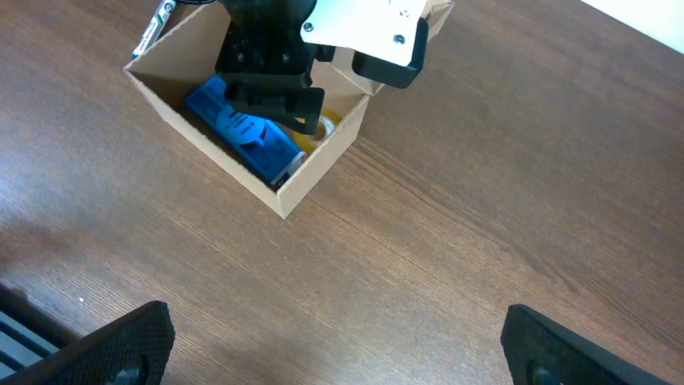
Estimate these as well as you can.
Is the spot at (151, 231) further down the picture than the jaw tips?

no

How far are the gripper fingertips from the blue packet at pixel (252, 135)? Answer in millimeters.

327 millimeters

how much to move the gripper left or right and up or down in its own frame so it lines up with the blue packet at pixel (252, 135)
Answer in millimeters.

99 millimeters to the left and 34 millimeters down

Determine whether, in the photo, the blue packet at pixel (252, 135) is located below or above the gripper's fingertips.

above

